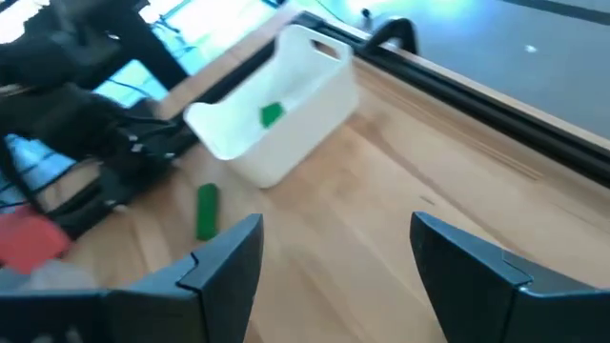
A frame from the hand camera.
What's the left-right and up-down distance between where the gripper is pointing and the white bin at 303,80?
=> Left by 23 millimeters, up by 21 millimeters
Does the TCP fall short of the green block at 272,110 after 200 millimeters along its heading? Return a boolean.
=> True
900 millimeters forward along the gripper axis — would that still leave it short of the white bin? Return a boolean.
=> False
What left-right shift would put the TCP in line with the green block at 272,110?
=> Left by 64 millimeters
